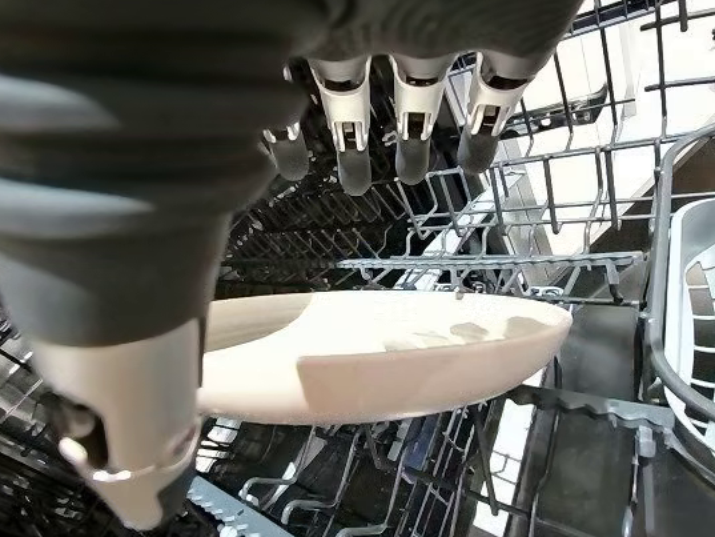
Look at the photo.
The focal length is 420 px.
[request] Could you figure out which of the point at (413,133) and the point at (486,64) is farther away?
[reply] The point at (413,133), it's more distant.
[request] Need the farther of the point at (537,55) and the point at (258,151) from the camera.
[reply] That's the point at (537,55).
[request] Could you figure out which of the point at (333,324) and the point at (490,77) is farther away?
[reply] The point at (333,324) is further.
[request] The point at (124,377) — depth in millimeters?
[reply] I'd estimate 74 millimeters.
